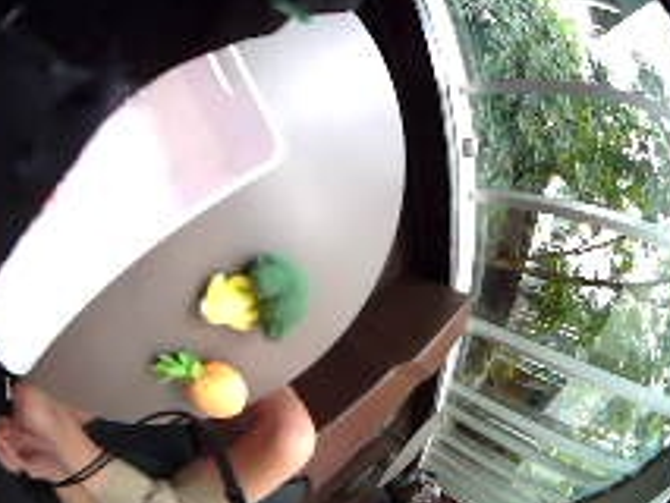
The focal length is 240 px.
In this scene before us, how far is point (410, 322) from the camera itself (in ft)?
3.83

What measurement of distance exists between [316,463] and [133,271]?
1.01 meters

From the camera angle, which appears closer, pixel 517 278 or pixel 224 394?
pixel 224 394

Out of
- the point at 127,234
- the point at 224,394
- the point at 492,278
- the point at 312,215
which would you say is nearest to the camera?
the point at 127,234

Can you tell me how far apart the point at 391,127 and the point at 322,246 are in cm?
32.6

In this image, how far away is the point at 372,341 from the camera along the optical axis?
1.09 m

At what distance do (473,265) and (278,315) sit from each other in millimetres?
1793

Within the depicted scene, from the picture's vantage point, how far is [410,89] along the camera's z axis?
1107 mm

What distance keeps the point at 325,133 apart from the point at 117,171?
1.122 feet

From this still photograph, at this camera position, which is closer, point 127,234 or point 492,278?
point 127,234

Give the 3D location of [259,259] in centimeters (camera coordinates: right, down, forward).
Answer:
(-11.9, 1.3, 36.3)

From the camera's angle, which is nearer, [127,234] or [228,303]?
[127,234]

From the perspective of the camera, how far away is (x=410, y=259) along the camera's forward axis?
5.200 ft

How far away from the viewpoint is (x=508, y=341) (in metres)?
1.63

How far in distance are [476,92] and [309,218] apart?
1386mm

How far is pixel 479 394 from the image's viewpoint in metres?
2.18

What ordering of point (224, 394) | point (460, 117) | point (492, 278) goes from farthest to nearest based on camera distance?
point (492, 278)
point (460, 117)
point (224, 394)

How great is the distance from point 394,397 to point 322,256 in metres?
0.96

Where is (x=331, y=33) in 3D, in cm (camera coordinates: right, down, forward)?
(0.3, -43.6, 36.2)

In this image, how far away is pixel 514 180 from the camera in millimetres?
1214

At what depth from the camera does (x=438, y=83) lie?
939 mm

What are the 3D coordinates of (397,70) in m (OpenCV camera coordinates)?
(0.363, -0.989, 1.082)

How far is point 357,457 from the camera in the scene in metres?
2.06
